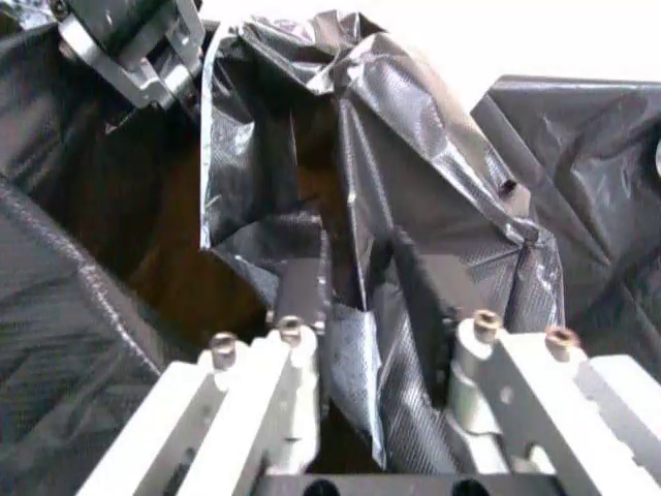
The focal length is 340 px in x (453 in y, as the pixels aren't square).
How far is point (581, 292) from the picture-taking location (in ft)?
1.078

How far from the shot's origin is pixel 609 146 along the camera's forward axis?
1.002ft

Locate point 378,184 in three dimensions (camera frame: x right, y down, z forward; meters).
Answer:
(0.021, -0.020, 0.137)

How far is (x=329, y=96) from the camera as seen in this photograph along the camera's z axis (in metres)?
0.135

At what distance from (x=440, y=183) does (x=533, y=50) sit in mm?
317

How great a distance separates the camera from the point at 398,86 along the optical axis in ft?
0.438

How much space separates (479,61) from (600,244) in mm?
194

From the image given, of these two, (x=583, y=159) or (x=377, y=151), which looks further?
(x=583, y=159)

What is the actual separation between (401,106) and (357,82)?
0.019 m

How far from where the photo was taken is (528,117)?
32.3cm

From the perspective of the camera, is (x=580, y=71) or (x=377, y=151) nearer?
(x=377, y=151)

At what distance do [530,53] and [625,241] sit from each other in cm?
17.2

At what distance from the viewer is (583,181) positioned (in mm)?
317

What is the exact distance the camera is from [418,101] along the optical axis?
132mm

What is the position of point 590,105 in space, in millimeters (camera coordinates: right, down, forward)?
(245, -100, 307)

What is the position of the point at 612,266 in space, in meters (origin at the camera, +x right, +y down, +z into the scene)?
(0.272, 0.012, 0.313)

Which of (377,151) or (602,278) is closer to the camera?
(377,151)

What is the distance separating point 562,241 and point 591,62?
138mm

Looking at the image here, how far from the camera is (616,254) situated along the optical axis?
31.1 cm

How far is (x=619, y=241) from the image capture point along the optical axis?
0.309m

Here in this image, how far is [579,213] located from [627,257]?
49mm
